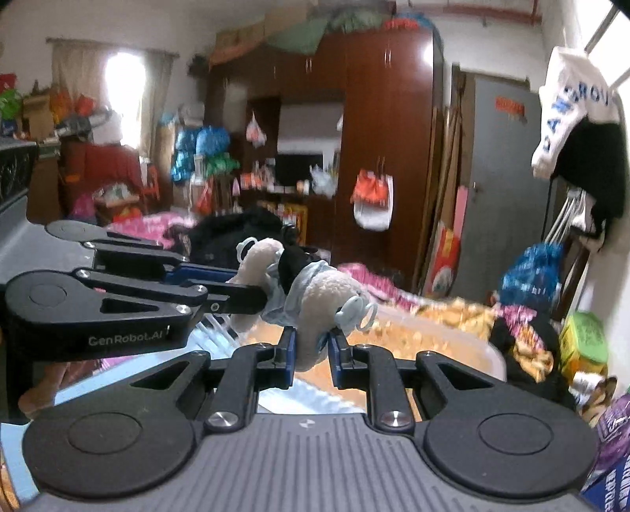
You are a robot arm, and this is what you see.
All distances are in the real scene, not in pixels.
The spot at pixel [530, 133] and the spot at pixel [469, 217] sit about 0.97m from each other.
Along the camera's viewing axis, the spot at pixel [258, 129] is 2.98m out.
The estimated depth of the spot at pixel [128, 78] from the camera is 2.45m.
Relative to the camera, the spot at pixel [270, 130] sits at a depth of 3.15m.
Comparing the spot at pixel [452, 97] with the spot at pixel [530, 133], the object at greater depth is the spot at pixel [452, 97].
